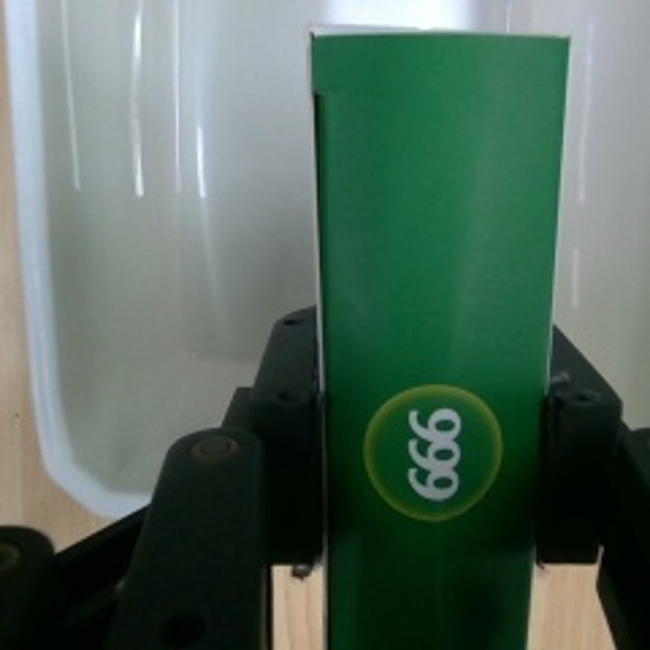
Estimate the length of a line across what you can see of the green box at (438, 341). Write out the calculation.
True span ≈ 3.0 cm
Edges: (323, 341), (548, 341)
Apparent span = 548 − 323 = 225 px
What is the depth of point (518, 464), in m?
0.081
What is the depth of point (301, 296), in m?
0.277
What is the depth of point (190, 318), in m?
0.272
